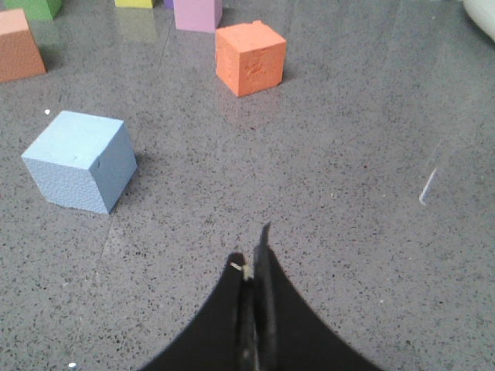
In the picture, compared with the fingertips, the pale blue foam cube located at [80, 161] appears higher.
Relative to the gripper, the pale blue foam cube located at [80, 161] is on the left.
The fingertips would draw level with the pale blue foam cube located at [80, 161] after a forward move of 0.187 m.
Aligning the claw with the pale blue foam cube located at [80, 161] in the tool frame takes 0.134 m left and 0.024 m down.
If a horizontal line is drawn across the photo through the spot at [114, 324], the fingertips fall above it.
